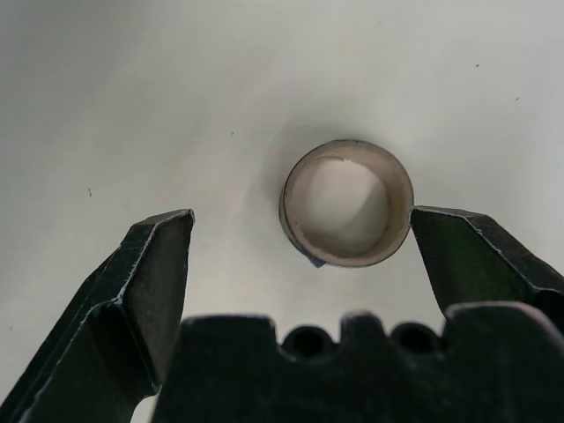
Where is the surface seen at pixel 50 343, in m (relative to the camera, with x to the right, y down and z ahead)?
(-0.035, 0.021, 0.053)

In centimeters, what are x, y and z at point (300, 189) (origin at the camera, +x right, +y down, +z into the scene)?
(0.9, -0.8, 13.8)

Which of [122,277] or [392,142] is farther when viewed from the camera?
[392,142]

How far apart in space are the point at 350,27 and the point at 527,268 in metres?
0.12

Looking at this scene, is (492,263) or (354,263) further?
(354,263)

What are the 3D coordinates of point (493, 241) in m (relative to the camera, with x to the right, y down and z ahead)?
(0.043, 0.006, 0.070)

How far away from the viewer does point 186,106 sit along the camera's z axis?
0.14 metres

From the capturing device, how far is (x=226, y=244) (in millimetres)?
133

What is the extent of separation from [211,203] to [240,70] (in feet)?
0.18

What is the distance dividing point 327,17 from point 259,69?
0.04 meters

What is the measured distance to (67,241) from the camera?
130mm

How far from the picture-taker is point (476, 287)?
0.243 ft

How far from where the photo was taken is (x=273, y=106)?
14.2 centimetres

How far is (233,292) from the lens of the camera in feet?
0.42

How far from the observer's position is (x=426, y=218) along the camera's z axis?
0.308 feet

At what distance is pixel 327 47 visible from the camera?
14.7cm

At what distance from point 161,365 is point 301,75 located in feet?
0.39

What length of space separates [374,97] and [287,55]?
0.131ft

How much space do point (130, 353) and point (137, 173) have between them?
0.285ft

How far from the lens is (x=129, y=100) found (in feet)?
0.45

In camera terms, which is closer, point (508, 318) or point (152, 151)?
point (508, 318)
